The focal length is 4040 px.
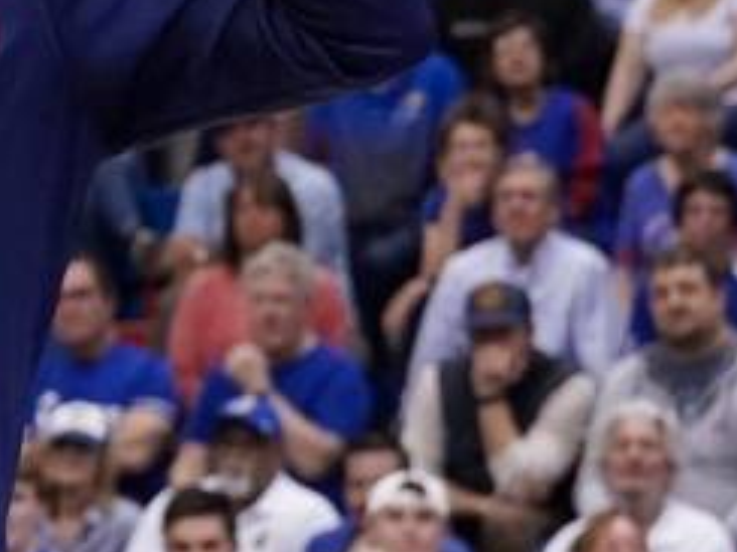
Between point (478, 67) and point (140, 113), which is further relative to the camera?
point (478, 67)

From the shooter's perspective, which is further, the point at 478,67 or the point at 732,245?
the point at 478,67

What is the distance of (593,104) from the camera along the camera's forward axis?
14.5 metres

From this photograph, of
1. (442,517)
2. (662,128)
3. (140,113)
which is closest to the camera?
(140,113)

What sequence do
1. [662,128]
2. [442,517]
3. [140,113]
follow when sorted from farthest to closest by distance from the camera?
[662,128]
[442,517]
[140,113]

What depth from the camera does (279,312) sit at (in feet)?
42.7

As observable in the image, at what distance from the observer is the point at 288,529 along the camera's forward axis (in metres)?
11.9

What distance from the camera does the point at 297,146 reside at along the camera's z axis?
14.7 m

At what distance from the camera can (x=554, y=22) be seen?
48.0 feet

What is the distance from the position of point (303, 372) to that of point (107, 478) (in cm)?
93

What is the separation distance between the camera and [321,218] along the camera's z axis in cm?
1385

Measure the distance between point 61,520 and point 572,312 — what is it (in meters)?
1.81

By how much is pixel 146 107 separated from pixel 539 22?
34.7 ft

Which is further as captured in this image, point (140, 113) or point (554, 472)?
point (554, 472)

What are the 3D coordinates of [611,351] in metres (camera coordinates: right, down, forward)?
(0.77, 0.24, 12.79)

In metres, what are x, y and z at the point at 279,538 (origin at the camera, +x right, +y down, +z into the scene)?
(-0.26, 0.77, 11.88)

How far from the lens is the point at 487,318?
12.4 meters

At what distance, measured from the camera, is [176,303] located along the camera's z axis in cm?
1383

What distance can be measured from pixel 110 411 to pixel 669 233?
1.90 metres

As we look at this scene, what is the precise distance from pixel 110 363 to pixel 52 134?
31.5ft

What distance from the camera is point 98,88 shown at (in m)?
3.81

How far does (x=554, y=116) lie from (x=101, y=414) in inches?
91.9

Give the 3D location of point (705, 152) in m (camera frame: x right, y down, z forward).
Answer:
(1.08, -0.40, 13.06)
